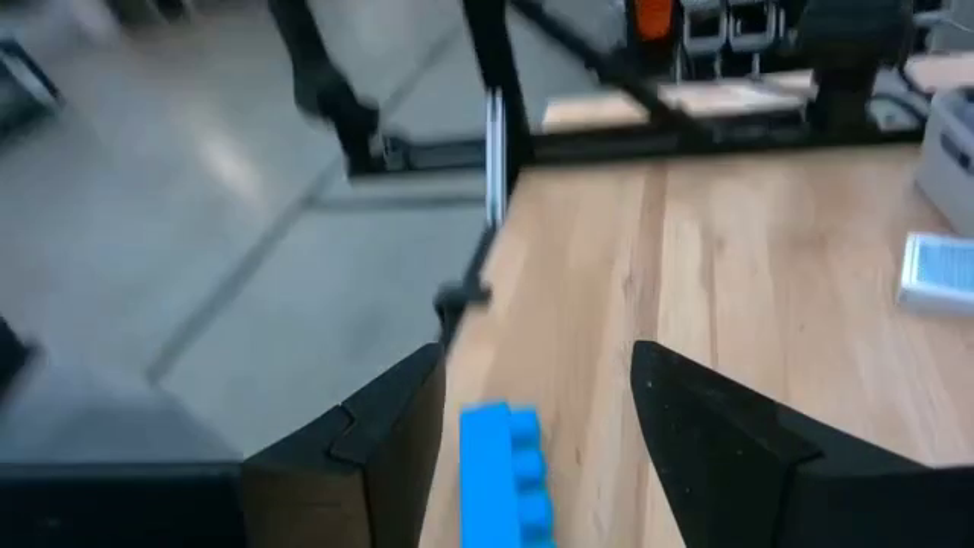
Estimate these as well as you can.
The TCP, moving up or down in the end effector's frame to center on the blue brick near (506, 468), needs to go 0.180 m down.
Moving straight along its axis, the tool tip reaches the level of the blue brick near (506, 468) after 0.169 m.
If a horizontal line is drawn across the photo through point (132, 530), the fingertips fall above it.
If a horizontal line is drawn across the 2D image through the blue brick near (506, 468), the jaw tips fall above it.
